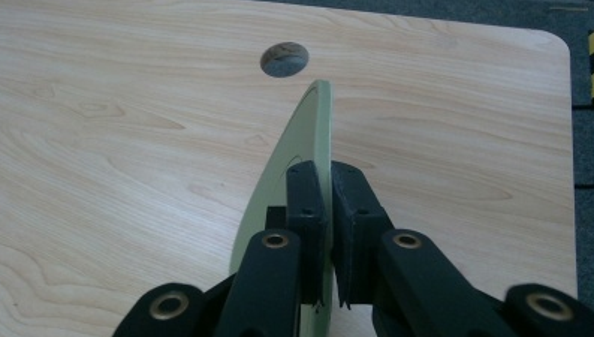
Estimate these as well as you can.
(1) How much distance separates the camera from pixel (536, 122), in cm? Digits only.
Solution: 26.0
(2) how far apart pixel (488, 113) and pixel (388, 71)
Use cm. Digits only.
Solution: 9.3
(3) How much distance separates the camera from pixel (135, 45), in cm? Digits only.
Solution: 37.1
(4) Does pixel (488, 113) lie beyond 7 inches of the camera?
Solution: yes
